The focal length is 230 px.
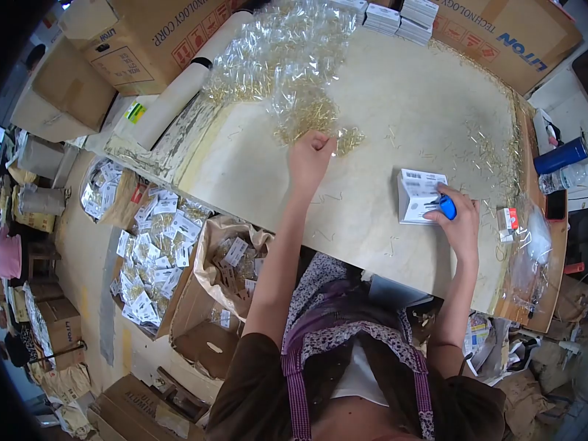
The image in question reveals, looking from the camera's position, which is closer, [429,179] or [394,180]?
[429,179]

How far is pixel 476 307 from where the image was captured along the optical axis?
353 millimetres

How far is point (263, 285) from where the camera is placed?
0.345m

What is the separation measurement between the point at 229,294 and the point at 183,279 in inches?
8.66

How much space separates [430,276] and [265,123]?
1.540ft

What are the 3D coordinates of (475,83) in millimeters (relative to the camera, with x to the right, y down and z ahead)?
(552, -445, 430)

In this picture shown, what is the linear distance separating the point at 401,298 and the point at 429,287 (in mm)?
67

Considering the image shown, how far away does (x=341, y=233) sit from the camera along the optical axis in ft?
1.339

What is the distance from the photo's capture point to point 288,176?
431mm

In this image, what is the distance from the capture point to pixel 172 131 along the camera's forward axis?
47.9cm

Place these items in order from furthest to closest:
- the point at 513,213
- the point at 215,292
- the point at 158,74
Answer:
the point at 215,292, the point at 158,74, the point at 513,213

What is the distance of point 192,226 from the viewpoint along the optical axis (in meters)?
0.693

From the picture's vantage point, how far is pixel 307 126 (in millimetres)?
408

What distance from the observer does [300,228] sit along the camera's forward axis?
367 millimetres

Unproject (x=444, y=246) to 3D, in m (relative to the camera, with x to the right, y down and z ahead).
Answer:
(0.306, 0.054, 0.384)

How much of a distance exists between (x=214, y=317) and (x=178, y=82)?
1.107 m

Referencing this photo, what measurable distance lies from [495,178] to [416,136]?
9.65 inches

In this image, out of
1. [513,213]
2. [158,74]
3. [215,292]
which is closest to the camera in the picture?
[513,213]

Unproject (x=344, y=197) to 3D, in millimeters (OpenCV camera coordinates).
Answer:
(96, -44, 417)

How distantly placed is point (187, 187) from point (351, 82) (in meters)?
0.450

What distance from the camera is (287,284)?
35.8cm

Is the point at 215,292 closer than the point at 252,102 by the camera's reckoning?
No

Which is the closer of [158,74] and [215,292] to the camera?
[158,74]
